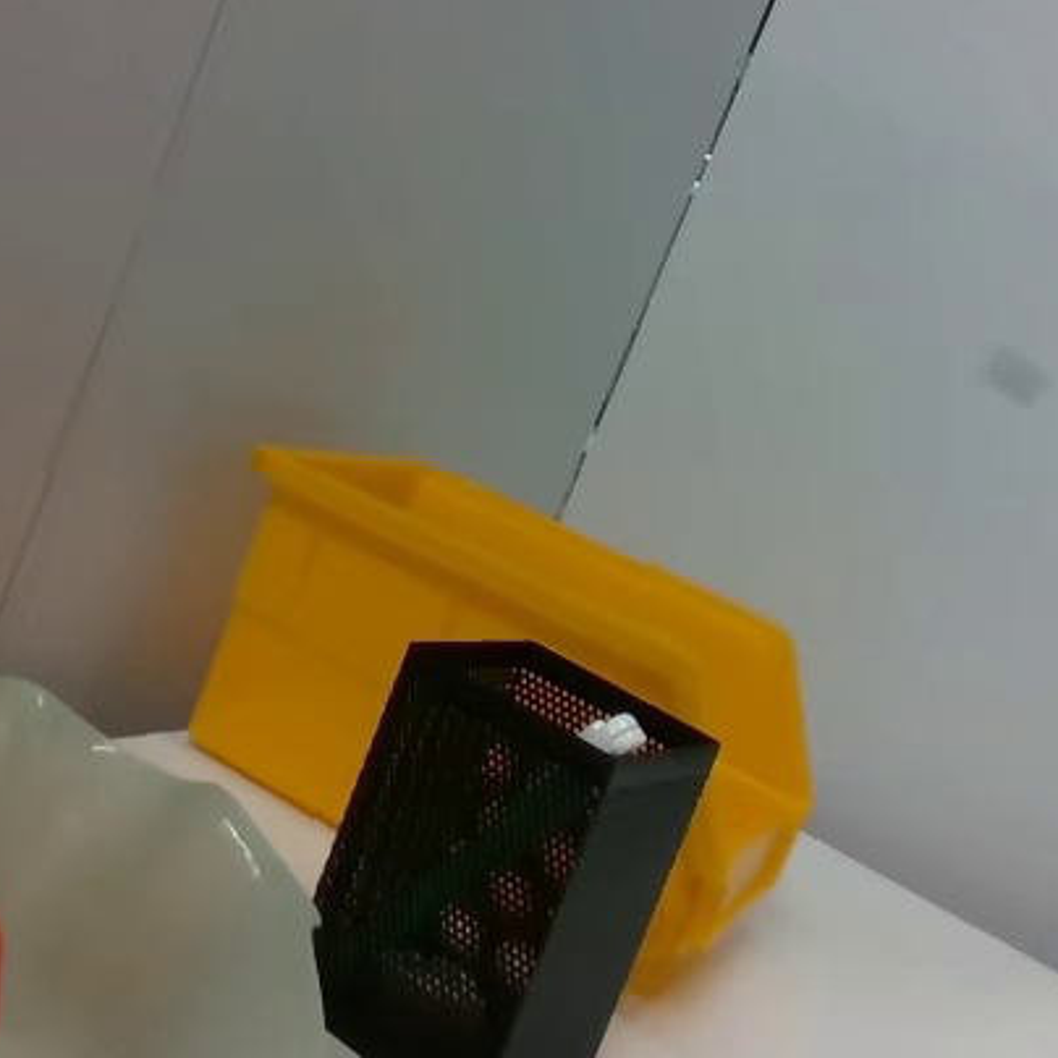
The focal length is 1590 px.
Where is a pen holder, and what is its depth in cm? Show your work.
Position in the image: (498, 891)
Edge pixels: (347, 809), (646, 930)
Size in the image = sqrt((646 - 347)**2 + (930 - 809)**2) = 323 px
Actual size ~ 9.4 cm
Distance from the camera = focal length * actual size / size in the image = 1590 * 9.4 / 323 = 46.3 cm
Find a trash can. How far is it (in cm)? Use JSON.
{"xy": [509, 611], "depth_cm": 54.8}
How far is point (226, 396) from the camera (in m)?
0.628
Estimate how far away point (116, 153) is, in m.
0.534
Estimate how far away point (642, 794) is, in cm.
42.9
